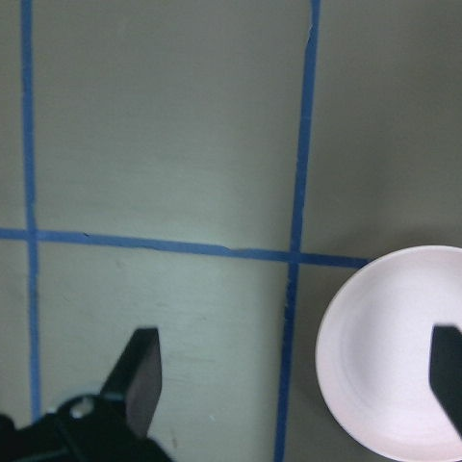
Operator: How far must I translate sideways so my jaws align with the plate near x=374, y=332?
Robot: right by 8.5 cm
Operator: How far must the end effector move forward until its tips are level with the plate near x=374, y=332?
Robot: 23.1 cm
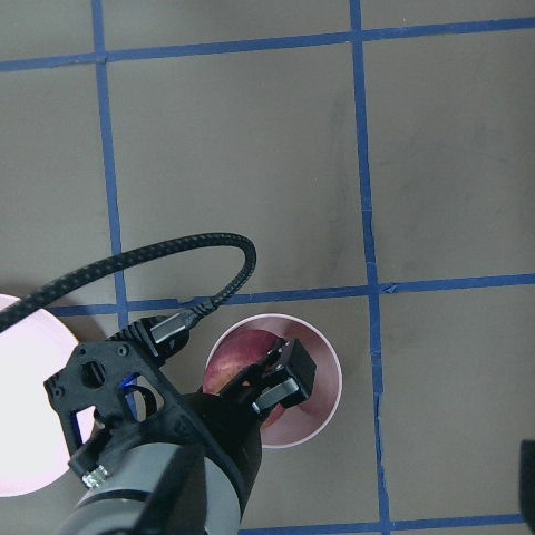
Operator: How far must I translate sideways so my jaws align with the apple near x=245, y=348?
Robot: left by 8.0 cm
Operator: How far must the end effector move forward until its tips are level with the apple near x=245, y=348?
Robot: 28.6 cm
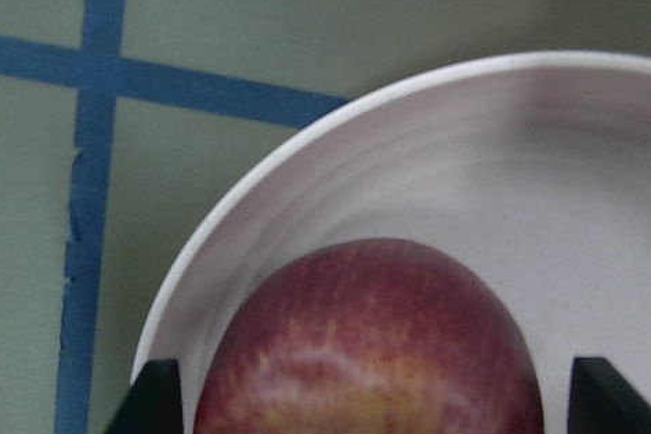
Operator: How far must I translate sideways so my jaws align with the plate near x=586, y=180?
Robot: right by 5.2 cm
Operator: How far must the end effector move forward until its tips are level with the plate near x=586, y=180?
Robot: 1.0 cm
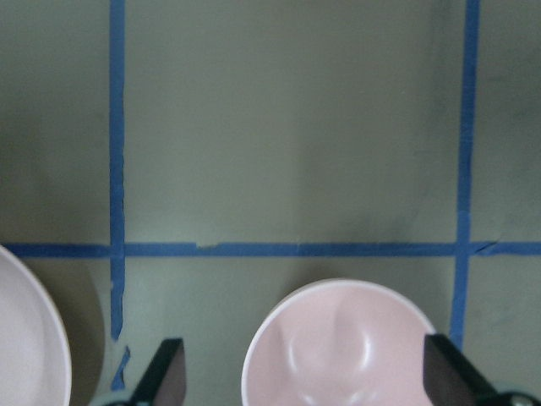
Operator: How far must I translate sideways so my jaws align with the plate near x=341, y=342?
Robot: right by 3.6 cm
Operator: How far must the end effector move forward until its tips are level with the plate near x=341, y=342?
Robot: 11.3 cm
